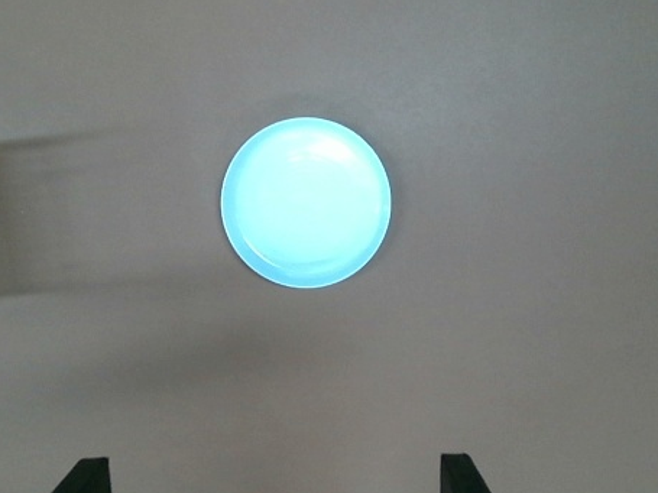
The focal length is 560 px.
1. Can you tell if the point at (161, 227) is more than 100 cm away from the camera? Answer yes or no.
No
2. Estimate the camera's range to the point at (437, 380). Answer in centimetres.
Its depth is about 65.3 cm.
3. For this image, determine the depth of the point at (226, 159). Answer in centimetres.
Around 61.6 cm.
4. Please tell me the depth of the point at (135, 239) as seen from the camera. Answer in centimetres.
Estimated at 62.5 cm.
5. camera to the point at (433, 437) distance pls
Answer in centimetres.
About 66.2 cm.
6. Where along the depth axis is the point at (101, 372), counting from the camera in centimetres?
Depth: 64.3 cm.
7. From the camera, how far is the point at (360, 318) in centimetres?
Maybe 64.2 cm.
